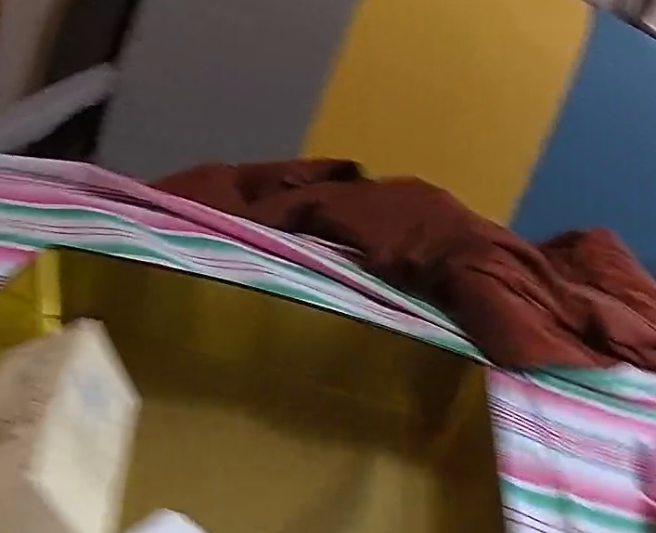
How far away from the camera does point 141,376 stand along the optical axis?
12.26 inches

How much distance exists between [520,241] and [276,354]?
9.12 inches

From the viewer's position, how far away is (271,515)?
251mm

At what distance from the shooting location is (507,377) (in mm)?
402

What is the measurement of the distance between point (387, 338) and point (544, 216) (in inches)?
29.80

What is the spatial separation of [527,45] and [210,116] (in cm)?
54.3

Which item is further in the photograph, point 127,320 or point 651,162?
point 651,162

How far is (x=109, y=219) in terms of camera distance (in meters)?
0.452

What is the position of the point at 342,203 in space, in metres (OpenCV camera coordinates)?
(0.012, -0.056, 0.507)

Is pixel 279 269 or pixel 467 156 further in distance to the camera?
pixel 467 156

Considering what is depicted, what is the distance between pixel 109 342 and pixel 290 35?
0.734 m

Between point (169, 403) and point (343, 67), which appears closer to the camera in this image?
point (169, 403)

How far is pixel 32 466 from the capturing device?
0.165m

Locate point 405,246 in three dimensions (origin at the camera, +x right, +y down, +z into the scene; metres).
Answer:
(0.061, -0.016, 0.462)

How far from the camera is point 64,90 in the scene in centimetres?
82.9

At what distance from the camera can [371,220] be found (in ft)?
1.602

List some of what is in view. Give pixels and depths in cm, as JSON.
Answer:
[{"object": "gold tin", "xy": [445, 437], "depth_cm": 31.4}, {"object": "cream box", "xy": [45, 457], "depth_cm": 17.2}]

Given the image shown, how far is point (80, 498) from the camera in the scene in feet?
0.601
